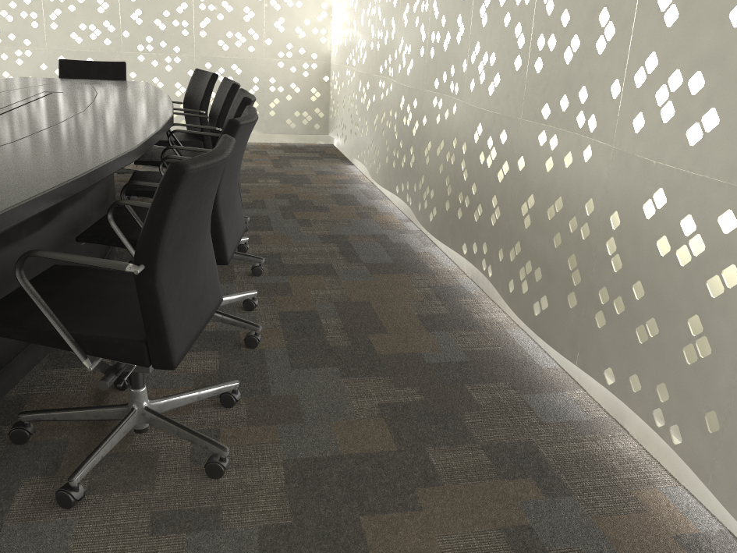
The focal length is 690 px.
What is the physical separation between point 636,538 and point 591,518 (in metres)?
0.10

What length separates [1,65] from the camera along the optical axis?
5705 millimetres

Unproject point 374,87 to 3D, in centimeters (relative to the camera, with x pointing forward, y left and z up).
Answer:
(458, -4, 125)

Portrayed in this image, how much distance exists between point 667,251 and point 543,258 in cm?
54

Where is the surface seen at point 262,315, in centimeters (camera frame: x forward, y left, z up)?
(257, 40, -15)

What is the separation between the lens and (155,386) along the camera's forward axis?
202cm

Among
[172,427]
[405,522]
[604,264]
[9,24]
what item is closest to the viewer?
[405,522]

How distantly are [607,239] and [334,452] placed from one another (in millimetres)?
926

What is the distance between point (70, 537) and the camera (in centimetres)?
142

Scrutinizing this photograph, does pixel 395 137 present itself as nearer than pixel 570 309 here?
No

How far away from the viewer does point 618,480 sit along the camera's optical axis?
1.71 m

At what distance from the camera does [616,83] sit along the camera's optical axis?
1951 millimetres

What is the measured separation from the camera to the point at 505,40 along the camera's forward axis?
2.50 meters

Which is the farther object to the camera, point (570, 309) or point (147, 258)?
point (570, 309)

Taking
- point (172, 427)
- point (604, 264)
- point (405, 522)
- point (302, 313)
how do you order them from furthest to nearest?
point (302, 313), point (604, 264), point (172, 427), point (405, 522)

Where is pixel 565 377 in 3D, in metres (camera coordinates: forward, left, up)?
(2.22, -0.63, -0.32)

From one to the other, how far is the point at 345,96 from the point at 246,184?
4.50ft

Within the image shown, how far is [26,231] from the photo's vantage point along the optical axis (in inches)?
79.2

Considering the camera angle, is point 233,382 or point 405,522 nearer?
point 405,522

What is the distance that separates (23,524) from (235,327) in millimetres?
1093

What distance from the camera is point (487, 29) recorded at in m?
2.67

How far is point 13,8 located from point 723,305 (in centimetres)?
591

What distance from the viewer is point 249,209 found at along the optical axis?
406 centimetres
